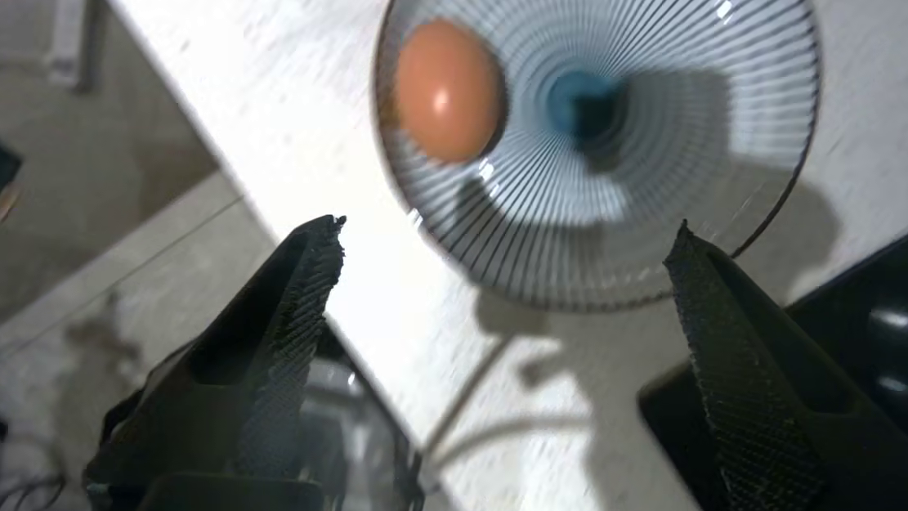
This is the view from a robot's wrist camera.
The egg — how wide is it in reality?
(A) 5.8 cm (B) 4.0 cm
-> B
